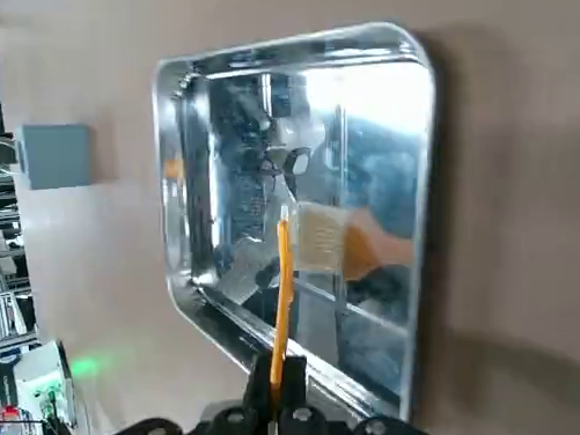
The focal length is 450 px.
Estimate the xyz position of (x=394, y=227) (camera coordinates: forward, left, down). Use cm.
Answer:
(20.4, -4.8, 0.5)

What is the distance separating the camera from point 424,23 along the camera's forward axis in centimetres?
17.8

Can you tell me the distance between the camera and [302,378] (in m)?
0.131

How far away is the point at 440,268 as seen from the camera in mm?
188

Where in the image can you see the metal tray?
(295,215)

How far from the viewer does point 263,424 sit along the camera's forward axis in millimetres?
116

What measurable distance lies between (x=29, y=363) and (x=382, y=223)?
1247mm

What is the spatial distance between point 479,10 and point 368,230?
0.348ft

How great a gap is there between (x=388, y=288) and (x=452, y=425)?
0.216ft

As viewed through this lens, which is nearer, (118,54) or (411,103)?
(411,103)

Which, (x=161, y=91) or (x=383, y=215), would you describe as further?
(x=161, y=91)

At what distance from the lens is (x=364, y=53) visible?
7.91 inches

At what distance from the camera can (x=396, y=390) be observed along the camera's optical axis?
21.8 cm

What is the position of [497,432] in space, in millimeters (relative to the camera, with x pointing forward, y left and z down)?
(177, -84, 87)

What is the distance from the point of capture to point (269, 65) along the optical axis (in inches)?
10.43

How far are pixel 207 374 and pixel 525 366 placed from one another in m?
0.316

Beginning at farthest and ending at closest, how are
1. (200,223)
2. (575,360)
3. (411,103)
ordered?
(200,223), (411,103), (575,360)

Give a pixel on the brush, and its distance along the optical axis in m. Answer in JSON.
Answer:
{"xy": [284, 308], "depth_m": 0.171}

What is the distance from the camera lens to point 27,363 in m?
1.165
